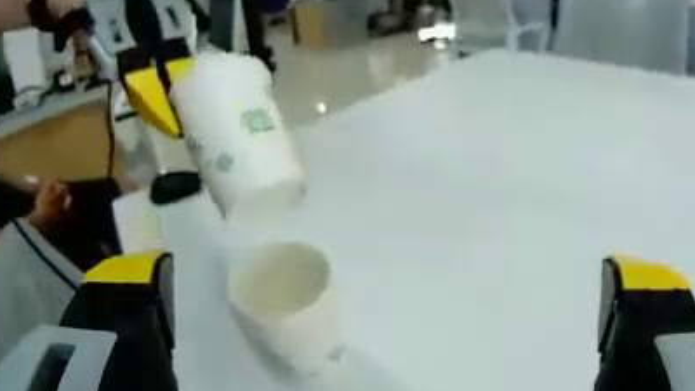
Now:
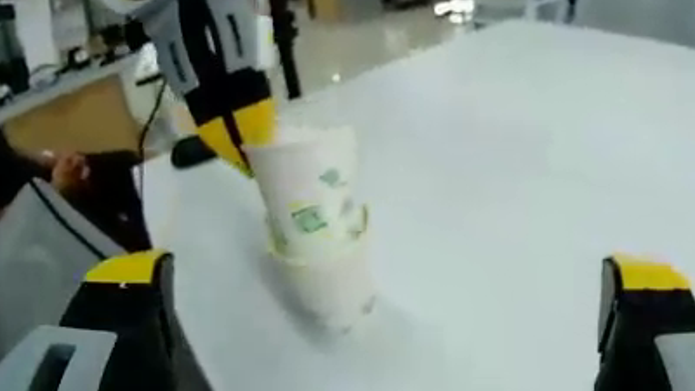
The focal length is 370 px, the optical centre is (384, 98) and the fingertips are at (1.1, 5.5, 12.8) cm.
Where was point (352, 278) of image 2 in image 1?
[320, 322]
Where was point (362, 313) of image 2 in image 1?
[329, 360]
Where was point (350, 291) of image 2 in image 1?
[317, 335]
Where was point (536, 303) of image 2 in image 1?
[513, 346]
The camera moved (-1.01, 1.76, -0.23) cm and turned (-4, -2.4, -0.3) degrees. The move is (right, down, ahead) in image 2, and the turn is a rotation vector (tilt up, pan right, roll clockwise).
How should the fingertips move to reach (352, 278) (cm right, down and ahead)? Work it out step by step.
Same point in image 1: (320, 322)
Lens distortion: too large to triangulate
Estimated depth ≈ 21.6 cm
Right of the camera ≈ -2.0 cm
Down from the camera ≈ 11.5 cm
Offset = (right, down, depth) - fingertips = (-2.0, 11.5, 21.6) - (1.1, 5.5, 12.8) = (-3.1, 6.0, 8.8) cm
If I closed now, would that point be between the fingertips? no
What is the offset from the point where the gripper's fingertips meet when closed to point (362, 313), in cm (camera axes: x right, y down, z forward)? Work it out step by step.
Same point in image 1: (329, 360)
Lens distortion: significant, but it mostly cancels in the depth
Corrected for the turn = (329, 360) rotated by (4, 2.4, 0.3) degrees = (346, 322)
Parallax in x = 346 - 362 = -16 px
Pixels from centre = 346 - 384 = -38 px
Depth = (focal length × move right - pixels from centre × move ahead) / parallax = (370 × (-1.01) - (-38) × (-0.23)) / (-16) = (-373.7 - 8.74) / (-16) = -382.44 / (-16) = 23.9 cm
Right of the camera ≈ -1.6 cm
Down from the camera ≈ 15.8 cm
Offset = (right, down, depth) - fingertips = (-1.6, 15.8, 23.9) - (1.1, 5.5, 12.8) = (-2.7, 10.3, 11.1) cm
If I closed now, would that point be between the fingertips? no
